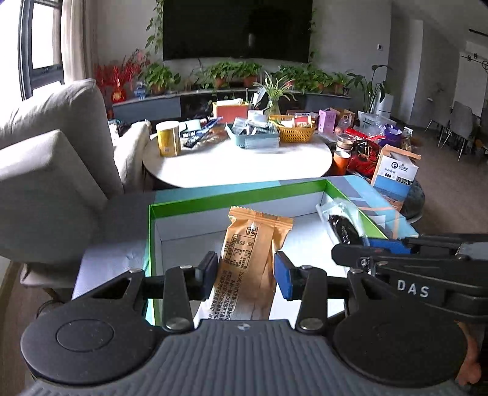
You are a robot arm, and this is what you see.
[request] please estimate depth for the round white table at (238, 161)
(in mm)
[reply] 754 millimetres
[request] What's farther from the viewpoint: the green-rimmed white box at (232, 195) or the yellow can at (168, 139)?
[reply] The yellow can
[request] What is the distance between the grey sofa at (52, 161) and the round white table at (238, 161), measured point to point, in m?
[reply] 0.58 metres
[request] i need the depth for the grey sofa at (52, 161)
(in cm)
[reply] 25 centimetres
